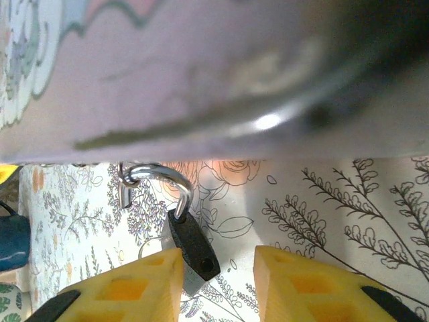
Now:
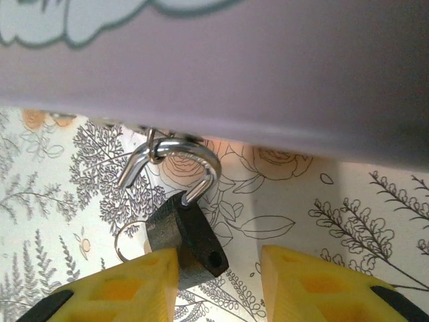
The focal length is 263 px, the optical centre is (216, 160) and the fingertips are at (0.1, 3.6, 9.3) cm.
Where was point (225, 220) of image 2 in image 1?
[206, 224]
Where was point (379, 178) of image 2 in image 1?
[309, 174]
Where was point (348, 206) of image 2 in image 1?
[289, 202]
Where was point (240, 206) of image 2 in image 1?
[215, 211]
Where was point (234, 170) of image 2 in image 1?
[208, 181]
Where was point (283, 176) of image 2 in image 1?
[241, 181]
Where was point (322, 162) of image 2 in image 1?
[266, 165]
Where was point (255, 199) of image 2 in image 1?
[224, 204]
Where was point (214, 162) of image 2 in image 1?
[182, 181]
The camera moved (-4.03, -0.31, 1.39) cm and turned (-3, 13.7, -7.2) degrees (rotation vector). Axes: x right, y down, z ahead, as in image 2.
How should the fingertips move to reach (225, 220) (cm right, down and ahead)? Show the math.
Same point in image 1: (206, 224)
Lens distortion: small
Corrected for the turn = (206, 224) rotated by (3, -13.7, 7.2) degrees = (134, 206)
Parallax in x = 134 - 225 = -91 px
Pixels from centre = 134 - 216 = -82 px
Depth = (focal length * move right - pixels from centre * move ahead) / parallax = (263 * (-4.03) - (-82) * 1.39) / (-91) = (-1059.89 - (-113.98)) / (-91) = -945.91 / (-91) = 10.4 cm
Right of the camera = (x - centre x) * depth / focal length = (225 - 216) * 10.4 / 263 = 0.4 cm
Down from the camera = (y - centre y) * depth / focal length = (220 - 160) * 10.4 / 263 = 2.4 cm
From the fingertips = (right, down, depth) - fingertips = (0.4, 2.4, 10.4) - (0.1, 3.6, 9.3) = (0.3, -1.2, 1.1) cm
Would the fingertips close on that exact spot? maybe
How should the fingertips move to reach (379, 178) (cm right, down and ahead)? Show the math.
Same point in image 1: (309, 174)
Lens distortion: small
Corrected for the turn = (309, 174) rotated by (3, -13.7, 7.2) degrees = (241, 167)
Parallax in x = 241 - 379 = -138 px
Pixels from centre = 241 - 216 = 25 px
Depth = (focal length * move right - pixels from centre * move ahead) / parallax = (263 * (-4.03) - 25 * 1.39) / (-138) = (-1059.89 - 34.75) / (-138) = -1094.64 / (-138) = 7.9 cm
Right of the camera = (x - centre x) * depth / focal length = (379 - 216) * 7.9 / 263 = 4.9 cm
Down from the camera = (y - centre y) * depth / focal length = (178 - 160) * 7.9 / 263 = 0.5 cm
From the fingertips = (right, down, depth) - fingertips = (4.9, 0.5, 7.9) - (0.1, 3.6, 9.3) = (4.8, -3.1, -1.4) cm
Would the fingertips close on that exact spot? no
